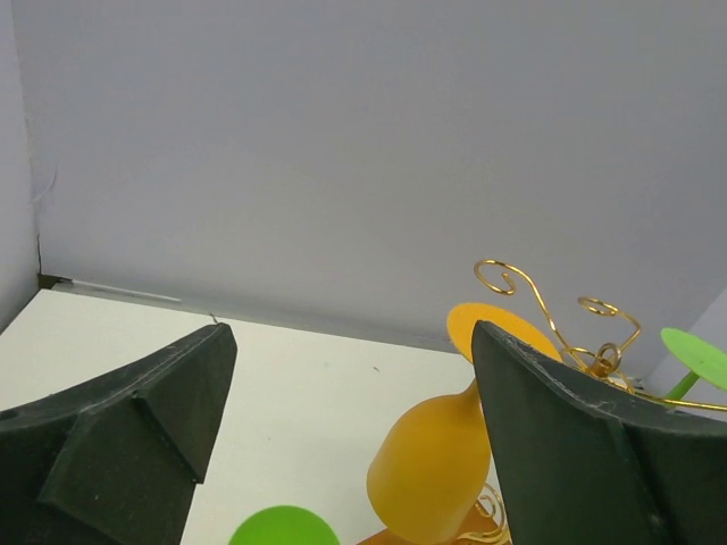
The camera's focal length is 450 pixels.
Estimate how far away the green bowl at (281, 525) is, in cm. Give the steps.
Actual size ≈ 6.2 cm
Edge pixels: (241, 525), (327, 525)
Apparent size = 327 − 241 = 86 px
Depth = focal length × actual size ÷ apparent size = 450 × 6.2 ÷ 86 = 32.4 cm
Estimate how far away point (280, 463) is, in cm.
54.2
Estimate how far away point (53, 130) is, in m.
0.58
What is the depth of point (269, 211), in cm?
67.4
